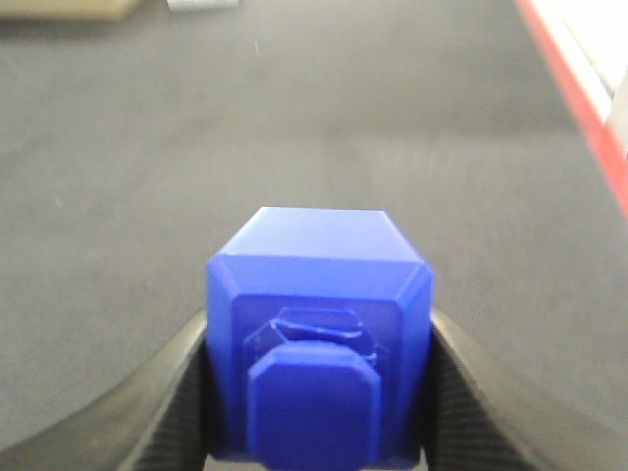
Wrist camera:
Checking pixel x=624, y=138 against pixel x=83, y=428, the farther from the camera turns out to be pixel x=624, y=138.
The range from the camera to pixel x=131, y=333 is 16.4 inches.
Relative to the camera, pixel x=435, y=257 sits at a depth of 18.1 inches.
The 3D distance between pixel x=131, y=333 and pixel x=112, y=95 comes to 17.6 inches.
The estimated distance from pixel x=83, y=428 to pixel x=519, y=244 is 18.0 inches.
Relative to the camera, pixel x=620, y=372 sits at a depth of 14.4 inches.
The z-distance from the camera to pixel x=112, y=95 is 28.8 inches.
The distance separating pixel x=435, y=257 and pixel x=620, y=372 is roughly 6.6 inches.
